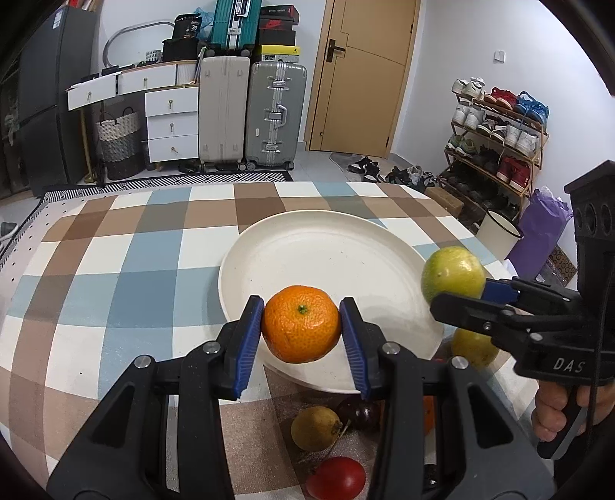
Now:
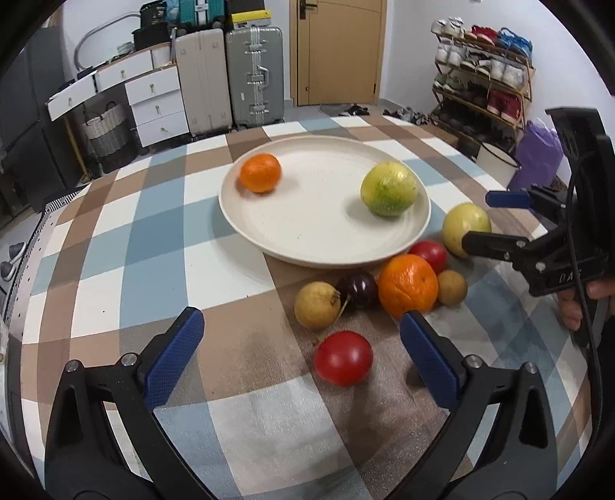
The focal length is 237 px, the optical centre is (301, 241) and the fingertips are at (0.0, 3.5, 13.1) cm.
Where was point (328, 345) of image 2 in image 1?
[323, 470]
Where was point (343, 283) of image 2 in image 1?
[345, 408]
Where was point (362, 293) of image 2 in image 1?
[363, 418]
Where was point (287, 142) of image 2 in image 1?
[301, 214]
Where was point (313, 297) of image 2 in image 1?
[314, 425]
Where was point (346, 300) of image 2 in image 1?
[346, 425]
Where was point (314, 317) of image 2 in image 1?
[312, 444]
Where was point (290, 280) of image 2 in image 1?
[287, 390]
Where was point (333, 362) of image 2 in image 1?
[326, 485]
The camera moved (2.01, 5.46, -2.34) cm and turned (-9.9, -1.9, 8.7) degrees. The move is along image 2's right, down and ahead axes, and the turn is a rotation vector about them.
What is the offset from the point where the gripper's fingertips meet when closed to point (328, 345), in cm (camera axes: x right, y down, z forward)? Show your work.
In image 1: (323, 470)
Lens distortion: too large to triangulate
Estimated depth ≈ 13.6 cm
Right of the camera ≈ 1.7 cm
Down from the camera ≈ 6.4 cm
From the fingertips = (right, down, depth) - fingertips = (1.7, 6.4, 13.6) - (0.0, 3.5, 13.1) = (1.7, 2.9, 0.5) cm
Between the fingers? no
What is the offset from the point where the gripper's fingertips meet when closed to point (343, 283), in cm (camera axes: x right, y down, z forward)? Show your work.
In image 1: (345, 408)
Lens distortion: too large to triangulate
Estimated depth ≈ 17.6 cm
Right of the camera = (x - centre x) × depth / focal length = (343 - 301) × 17.6 / 237 = 3.1 cm
Down from the camera = (y - centre y) × depth / focal length = (283 - 241) × 17.6 / 237 = 3.1 cm
From the fingertips = (right, down, depth) - fingertips = (3.1, 3.1, 17.6) - (0.0, 3.5, 13.1) = (3.1, -0.4, 4.5) cm
Between the fingers? no
